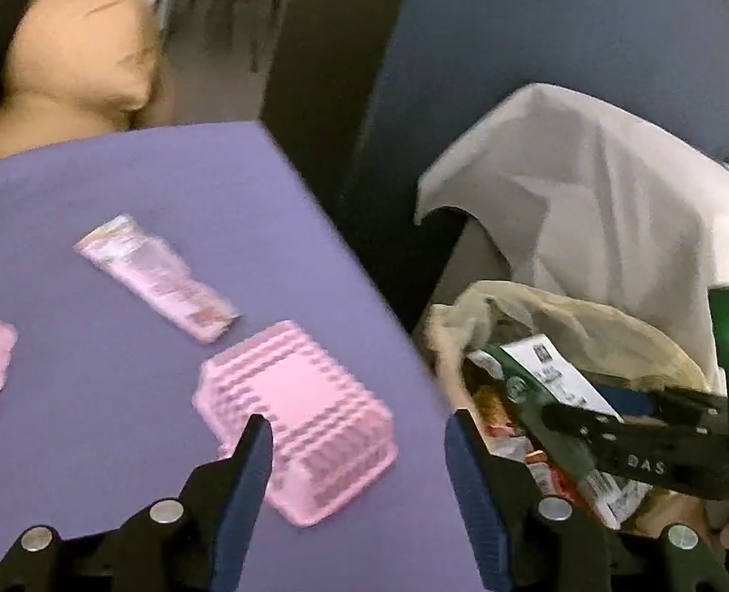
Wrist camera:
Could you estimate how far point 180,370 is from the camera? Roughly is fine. about 21 cm
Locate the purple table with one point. 48,448
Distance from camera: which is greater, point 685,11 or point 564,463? point 685,11
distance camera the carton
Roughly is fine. about 30 cm
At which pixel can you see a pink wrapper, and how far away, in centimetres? 159,279, 23 cm
